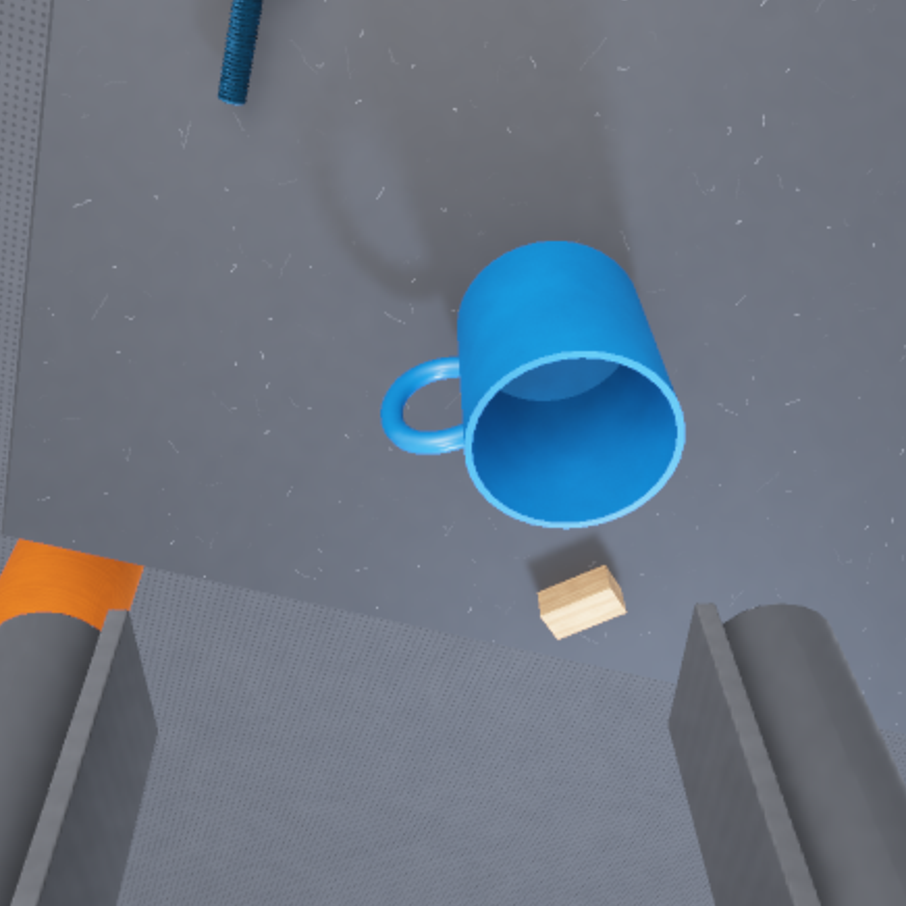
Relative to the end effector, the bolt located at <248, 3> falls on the left.
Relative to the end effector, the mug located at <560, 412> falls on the right.
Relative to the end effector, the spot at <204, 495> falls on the left.
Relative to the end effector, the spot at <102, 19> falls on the left.
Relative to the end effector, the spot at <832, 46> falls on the right.
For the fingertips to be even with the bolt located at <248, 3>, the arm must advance 32.4 centimetres.
